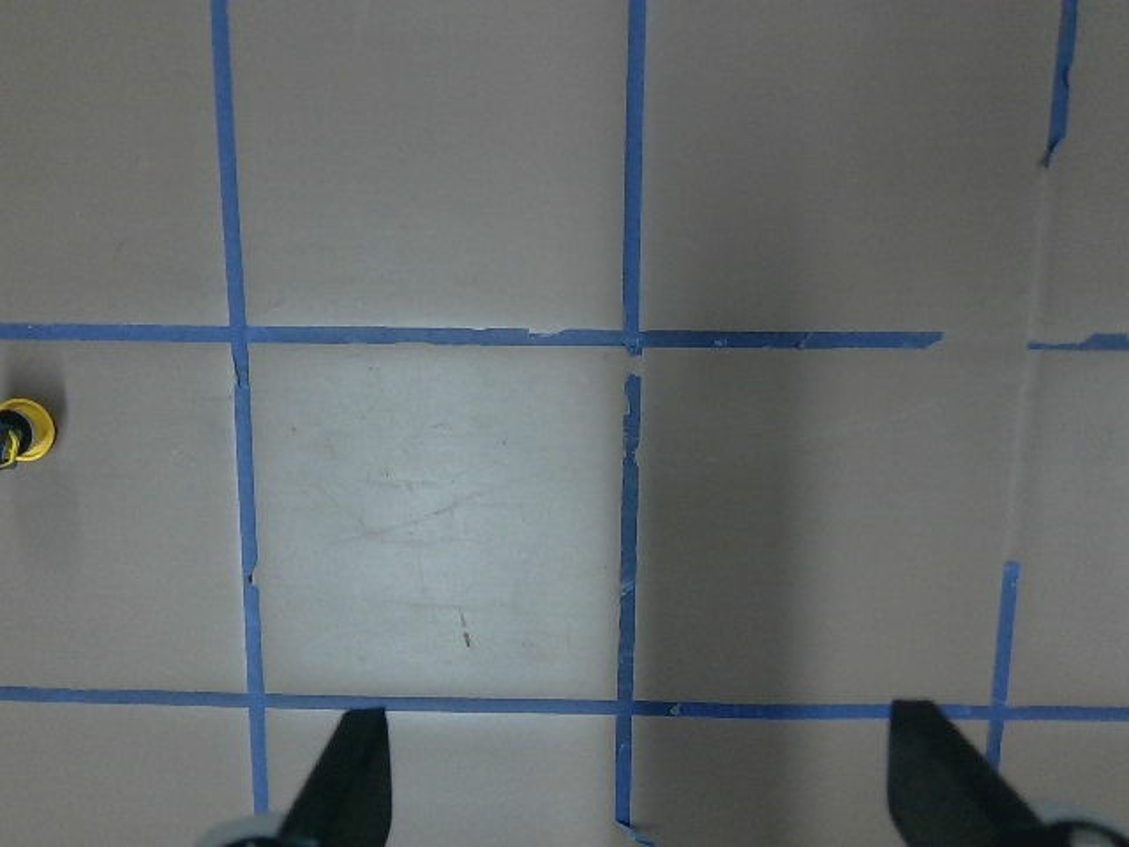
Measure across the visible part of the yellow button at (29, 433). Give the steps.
Actual size ~ 3.8 cm
Opposite edges: (29, 399), (29, 461)
Apparent size = 461 - 399 = 62 px
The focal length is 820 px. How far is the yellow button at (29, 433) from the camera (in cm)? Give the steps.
Depth = focal length * actual size / apparent size = 820 * 3.8 / 62 = 50.3 cm
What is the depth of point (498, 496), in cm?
51.4
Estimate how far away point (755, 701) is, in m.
0.53
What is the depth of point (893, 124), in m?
0.47
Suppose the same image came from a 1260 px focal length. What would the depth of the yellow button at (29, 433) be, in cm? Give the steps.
Depth = focal length * actual size / apparent size = 1260 * 3.8 / 62 = 77.2 cm
